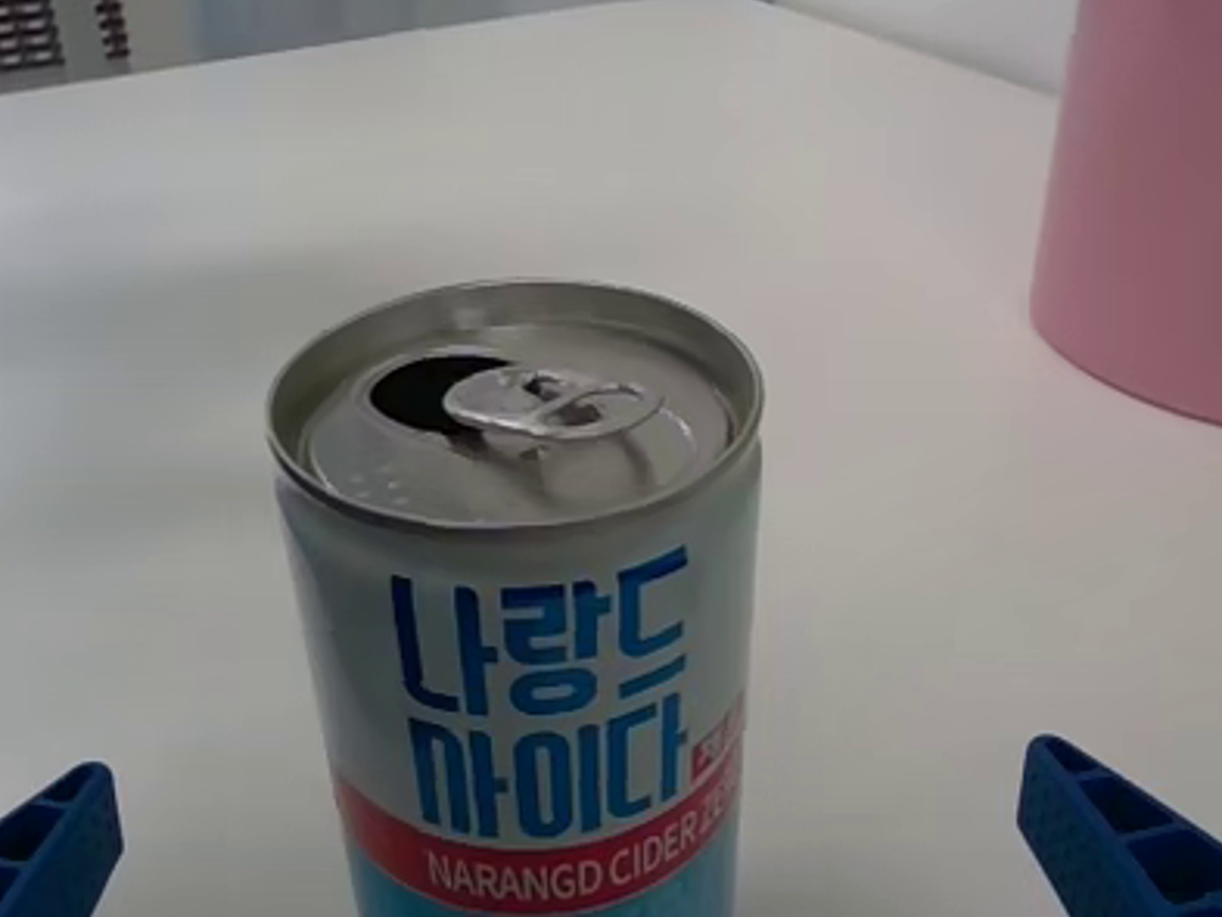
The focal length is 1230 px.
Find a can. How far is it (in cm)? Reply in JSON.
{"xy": [527, 579], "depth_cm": 11.0}
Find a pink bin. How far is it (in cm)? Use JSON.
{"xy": [1183, 200], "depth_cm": 34.5}
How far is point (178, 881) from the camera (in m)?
0.23
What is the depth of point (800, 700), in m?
0.27
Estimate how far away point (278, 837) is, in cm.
24.2
